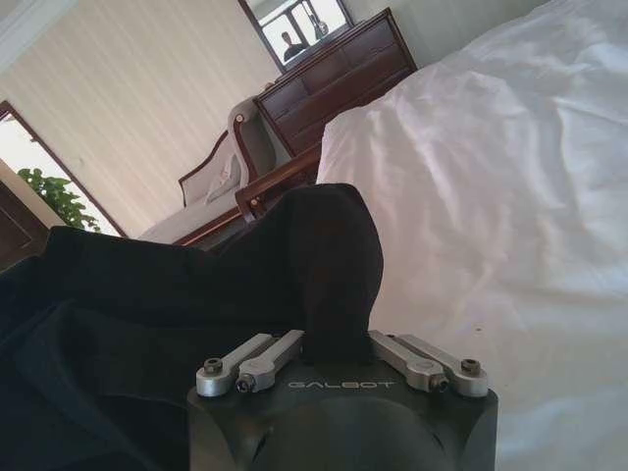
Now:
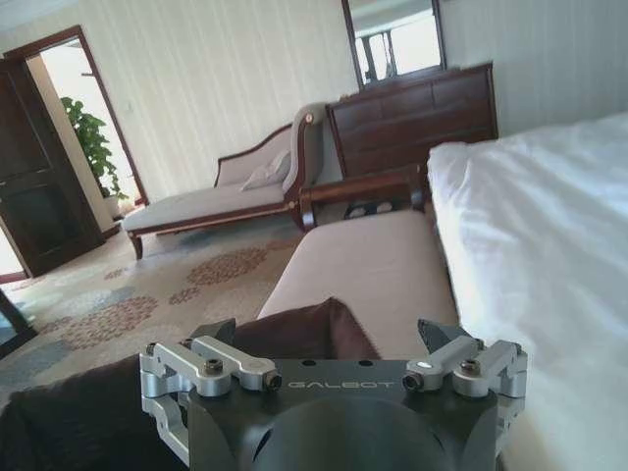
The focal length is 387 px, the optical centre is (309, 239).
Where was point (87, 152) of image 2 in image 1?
[62, 213]
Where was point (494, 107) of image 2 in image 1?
[406, 49]
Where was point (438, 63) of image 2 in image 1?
[345, 22]
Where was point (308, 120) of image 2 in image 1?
[239, 120]
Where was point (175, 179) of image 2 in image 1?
[146, 211]
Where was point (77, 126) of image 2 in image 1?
[43, 192]
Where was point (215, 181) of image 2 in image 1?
[183, 201]
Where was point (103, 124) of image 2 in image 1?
[67, 181]
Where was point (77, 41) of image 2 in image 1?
[9, 116]
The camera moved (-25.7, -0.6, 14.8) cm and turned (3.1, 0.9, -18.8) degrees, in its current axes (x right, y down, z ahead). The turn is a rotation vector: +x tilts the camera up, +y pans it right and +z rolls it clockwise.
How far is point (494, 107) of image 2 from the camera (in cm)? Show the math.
Match in image 1: (406, 49)
Lens distortion: small
Corrected for the turn = (406, 49) rotated by (-3.1, -0.9, 18.8) degrees = (449, 114)
Shift in x = 449 − 494 = -45 px
Pixels from centre = 449 − 309 = 140 px
Depth = (focal length × move right − pixels from centre × move ahead) ÷ shift = (387 × (-25.7) − 140 × 14.8) ÷ (-45) = (-9945.9 − 2072) ÷ (-45) = -12017.9 ÷ (-45) = 267.1 cm
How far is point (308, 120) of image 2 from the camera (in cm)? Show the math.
Match in image 1: (239, 120)
Lens distortion: small
Corrected for the turn = (239, 120) rotated by (-3.1, -0.9, 18.8) degrees = (272, 125)
Shift in x = 272 − 308 = -36 px
Pixels from centre = 272 − 309 = -37 px
Depth = (focal length × move right − pixels from centre × move ahead) ÷ shift = (387 × (-25.7) − (-37) × 14.8) ÷ (-36) = (-9945.9 − (-547.6)) ÷ (-36) = -9398.3 ÷ (-36) = 261.1 cm
